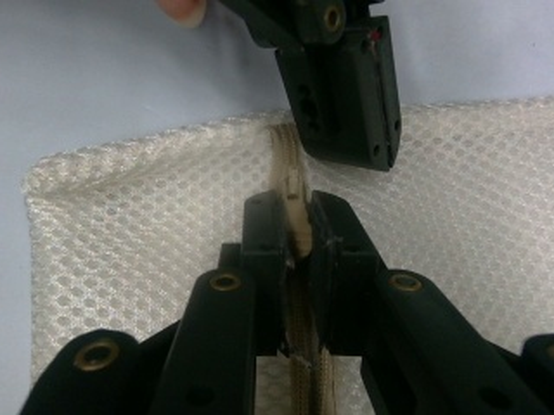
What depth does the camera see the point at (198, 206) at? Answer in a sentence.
The point at (198, 206) appears at a camera distance of 11.3 cm.
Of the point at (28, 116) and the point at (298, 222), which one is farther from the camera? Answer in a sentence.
Seen from the camera, of the point at (298, 222) and the point at (28, 116) the further one is the point at (28, 116).
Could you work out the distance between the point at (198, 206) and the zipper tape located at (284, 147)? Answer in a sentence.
Measured in 3D, the distance from the point at (198, 206) to the zipper tape located at (284, 147) is 3.1 cm.
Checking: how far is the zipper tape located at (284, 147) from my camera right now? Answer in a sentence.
The distance between the lens and the zipper tape located at (284, 147) is 10.9 cm.
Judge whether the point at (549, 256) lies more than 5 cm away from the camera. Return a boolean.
True
